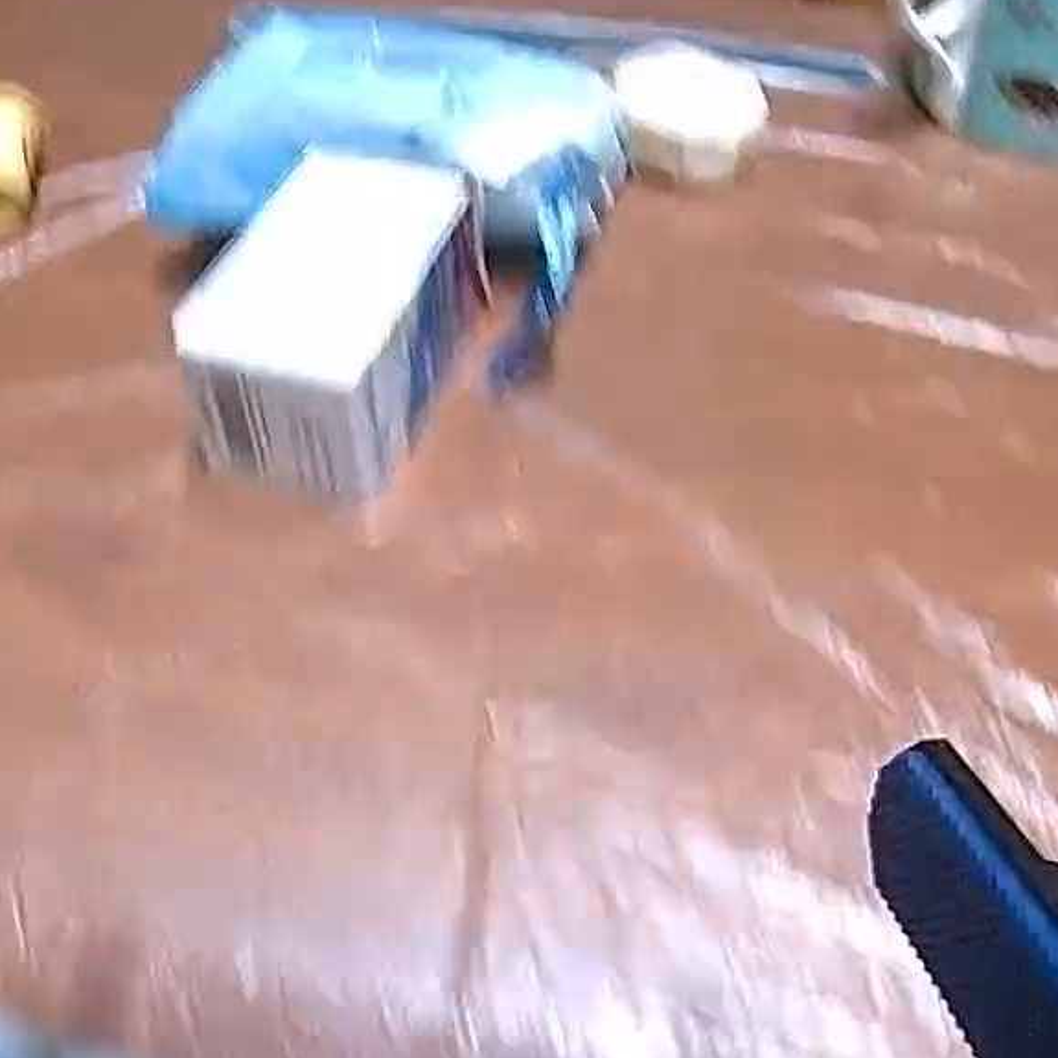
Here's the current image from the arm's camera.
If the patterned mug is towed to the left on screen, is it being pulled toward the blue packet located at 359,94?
yes

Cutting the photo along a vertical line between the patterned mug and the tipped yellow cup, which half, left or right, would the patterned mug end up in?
right

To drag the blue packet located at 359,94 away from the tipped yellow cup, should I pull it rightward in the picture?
yes

